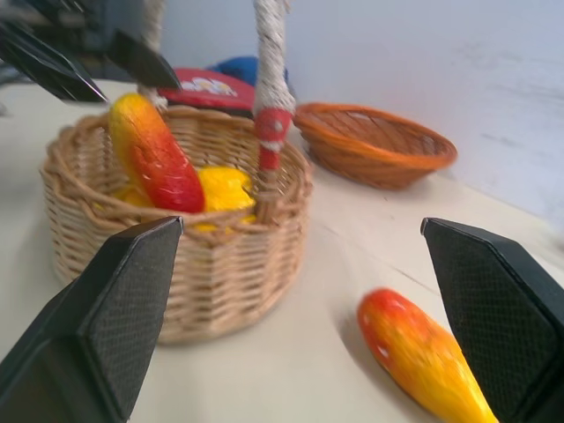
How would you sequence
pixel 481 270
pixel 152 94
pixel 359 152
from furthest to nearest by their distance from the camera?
pixel 359 152 > pixel 152 94 > pixel 481 270

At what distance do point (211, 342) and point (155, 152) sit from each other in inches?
5.22

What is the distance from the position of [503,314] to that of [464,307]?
1.3cm

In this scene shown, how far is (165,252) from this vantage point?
88 mm

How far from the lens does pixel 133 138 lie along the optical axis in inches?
8.92

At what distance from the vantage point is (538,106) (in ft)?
1.867

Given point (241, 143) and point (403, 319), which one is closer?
point (403, 319)

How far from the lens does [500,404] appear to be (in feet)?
0.221

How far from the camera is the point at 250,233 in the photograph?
0.663ft

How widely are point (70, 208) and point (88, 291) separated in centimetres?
16.1

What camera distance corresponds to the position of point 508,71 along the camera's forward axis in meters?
0.582

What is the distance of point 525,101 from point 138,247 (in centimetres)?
69.8

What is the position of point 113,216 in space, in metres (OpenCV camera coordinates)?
(-0.088, 0.003, 0.185)

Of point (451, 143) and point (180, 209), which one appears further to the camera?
point (451, 143)

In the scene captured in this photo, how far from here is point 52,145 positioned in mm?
223

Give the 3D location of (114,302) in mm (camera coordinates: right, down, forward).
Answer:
(-29, 16, 61)

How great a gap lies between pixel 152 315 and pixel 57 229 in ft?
0.563

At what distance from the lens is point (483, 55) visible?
0.596 meters

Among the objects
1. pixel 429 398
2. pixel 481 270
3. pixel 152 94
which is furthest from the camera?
pixel 152 94

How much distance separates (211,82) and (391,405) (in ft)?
1.833

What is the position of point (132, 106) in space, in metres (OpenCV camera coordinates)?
(-0.095, -0.069, 0.228)

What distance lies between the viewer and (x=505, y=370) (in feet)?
0.216

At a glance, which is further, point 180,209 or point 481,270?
point 180,209
